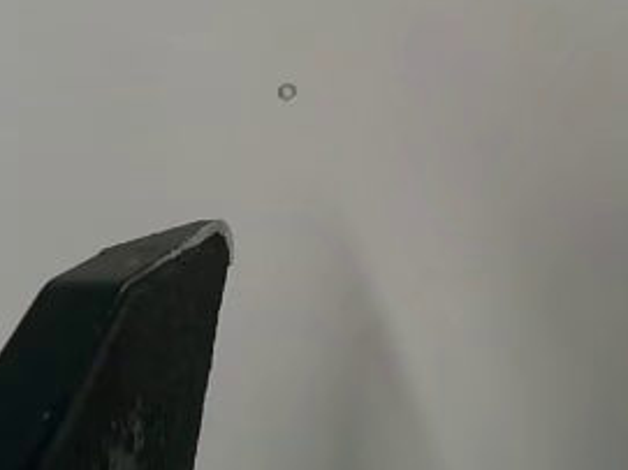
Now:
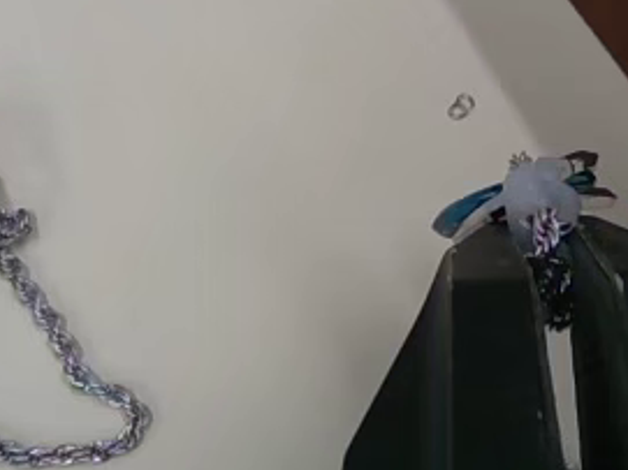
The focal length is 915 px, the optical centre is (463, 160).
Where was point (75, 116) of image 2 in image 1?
out of view
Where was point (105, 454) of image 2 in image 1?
out of view
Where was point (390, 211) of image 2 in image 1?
out of view
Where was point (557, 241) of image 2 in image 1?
on the gripper
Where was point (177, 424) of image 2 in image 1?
out of view
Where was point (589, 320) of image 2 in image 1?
on the gripper
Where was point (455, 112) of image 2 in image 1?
out of view
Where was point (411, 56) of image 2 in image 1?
out of view
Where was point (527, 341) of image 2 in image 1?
on the gripper
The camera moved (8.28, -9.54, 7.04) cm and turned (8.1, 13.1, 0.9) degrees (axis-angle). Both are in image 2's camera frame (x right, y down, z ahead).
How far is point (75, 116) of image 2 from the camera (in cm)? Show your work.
Same point in image 1: out of view, so can't triangulate
Depth ≈ 15.4 cm
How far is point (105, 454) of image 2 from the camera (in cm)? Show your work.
Same point in image 1: out of view, so can't triangulate
Depth ≈ 12.4 cm
